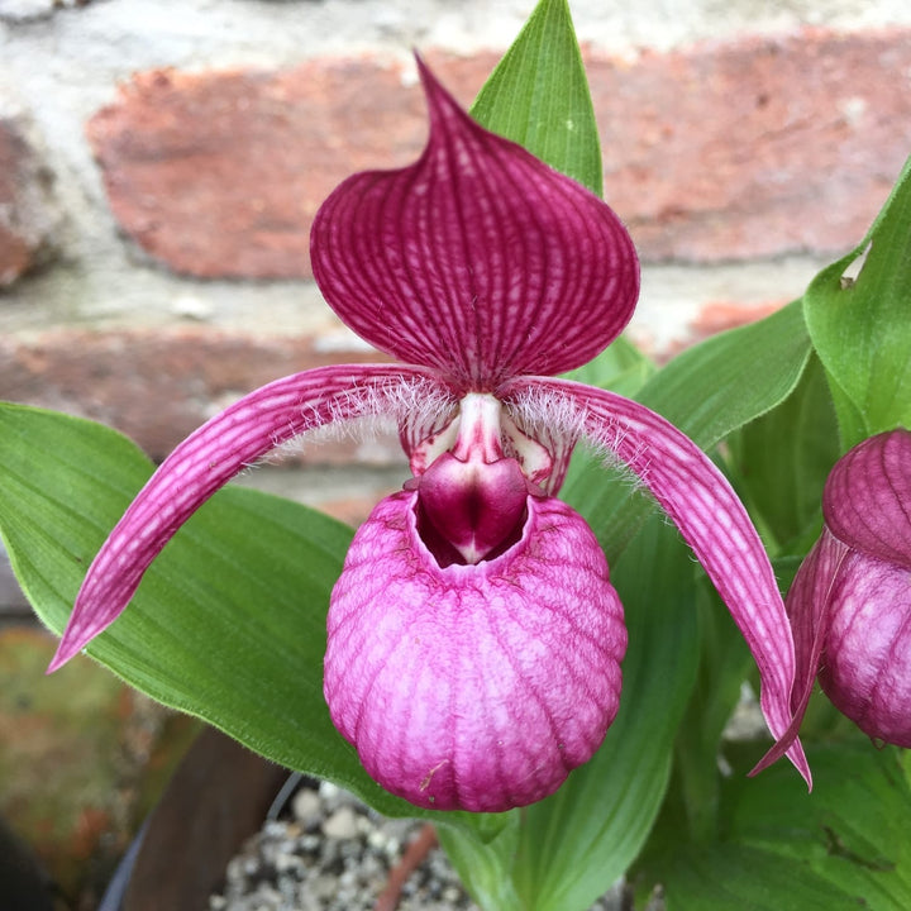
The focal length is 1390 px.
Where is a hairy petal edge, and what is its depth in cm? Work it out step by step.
Location: (219, 467)
Opposite edges: (48, 668), (416, 368)
Span in pixels = sqrt((416 - 48)^2 + (668 - 368)^2) = 475 px
Physical span ≈ 5.9 cm
Depth = focal length * physical span / span in pixels = 1390 * 5.9 / 475 = 17.3 cm
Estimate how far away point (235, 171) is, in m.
0.295
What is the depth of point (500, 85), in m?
0.191
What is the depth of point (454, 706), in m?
0.159
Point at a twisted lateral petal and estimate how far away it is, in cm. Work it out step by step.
Location: (691, 518)
Opposite edges: (570, 381), (809, 783)
Span in pixels = sqrt((809 - 570)^2 + (783 - 381)^2) = 468 px
Physical span ≈ 5.7 cm
Depth = focal length * physical span / span in pixels = 1390 * 5.7 / 468 = 16.9 cm
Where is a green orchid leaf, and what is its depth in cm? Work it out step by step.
Location: (630, 745)
Opposite edges: (566, 909), (676, 533)
Span in pixels = sqrt((676 - 566)^2 + (909 - 533)^2) = 392 px
Physical span ≈ 6.0 cm
Depth = focal length * physical span / span in pixels = 1390 * 6.0 / 392 = 21.3 cm
